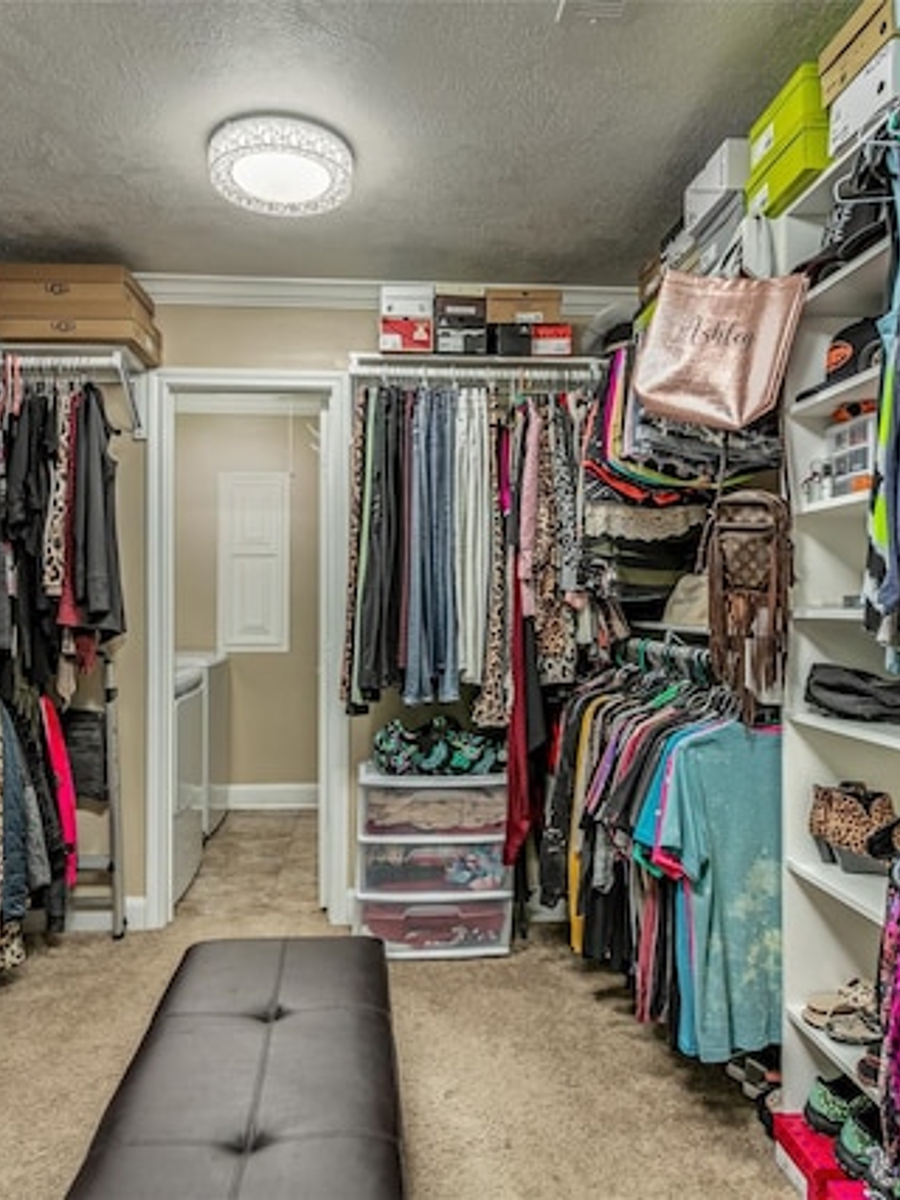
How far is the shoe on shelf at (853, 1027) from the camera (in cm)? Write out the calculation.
Edges: (825, 1029), (881, 1029)
True size ~ 10.8 cm
Size in the image = 881 - 825 = 56 px
Focal length ~ 880 px
Distance = focal length * true size / size in the image = 880 * 10.8 / 56 = 169.7 cm
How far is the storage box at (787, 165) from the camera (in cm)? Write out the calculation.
Edges: (747, 206), (828, 135)
True size ~ 21.6 cm
Size in the image = sqrt((828 - 747)**2 + (206 - 135)**2) = 108 px
Distance = focal length * true size / size in the image = 880 * 21.6 / 108 = 176.0 cm
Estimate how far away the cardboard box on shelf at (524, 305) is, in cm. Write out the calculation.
Edges: (485, 304), (562, 306)
True size ~ 26.3 cm
Size in the image = sqrt((562 - 485)**2 + (306 - 304)**2) = 77 px
Distance = focal length * true size / size in the image = 880 * 26.3 / 77 = 300.6 cm
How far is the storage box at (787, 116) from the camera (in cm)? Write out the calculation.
Edges: (820, 76), (749, 167)
True size ~ 23.1 cm
Size in the image = sqrt((820 - 749)**2 + (167 - 76)**2) = 115 px
Distance = focal length * true size / size in the image = 880 * 23.1 / 115 = 176.8 cm
